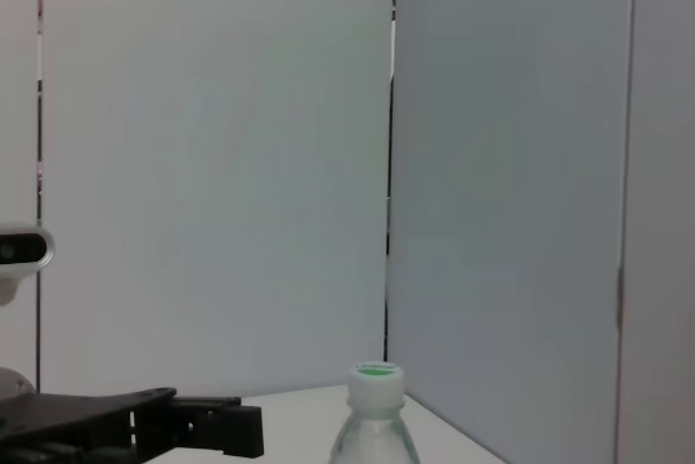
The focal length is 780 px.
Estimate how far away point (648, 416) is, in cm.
58.5
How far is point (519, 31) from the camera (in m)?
0.727
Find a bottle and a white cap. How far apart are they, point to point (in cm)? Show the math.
Bottle: pixel (375, 437), depth ≈ 43.5 cm
White cap: pixel (375, 383), depth ≈ 43.1 cm
Gap in the image plane ≈ 3.1 cm
Depth gap = 43.5 - 43.1 = 0.4 cm
Distance = √(gap in the image plane² + depth gap²) = √(3.1² + 0.4²) = 3.1 cm
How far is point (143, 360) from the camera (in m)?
0.858
